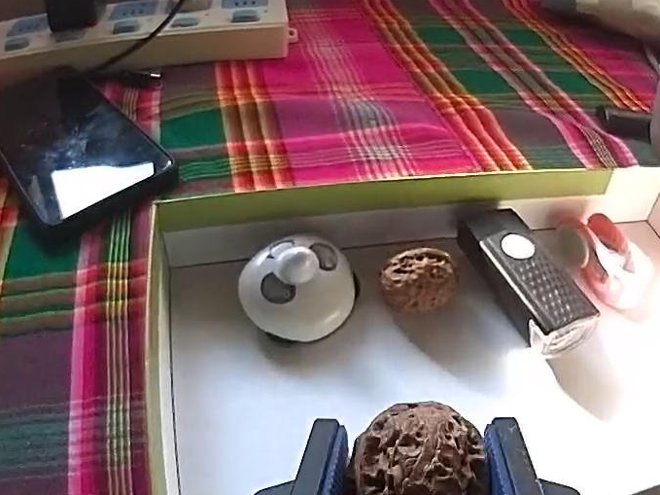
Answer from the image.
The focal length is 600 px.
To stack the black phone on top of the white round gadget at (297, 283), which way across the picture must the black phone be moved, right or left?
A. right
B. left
A.
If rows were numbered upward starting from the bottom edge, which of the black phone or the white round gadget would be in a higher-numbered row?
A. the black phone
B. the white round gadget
A.
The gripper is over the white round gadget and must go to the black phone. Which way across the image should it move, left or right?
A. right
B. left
B.
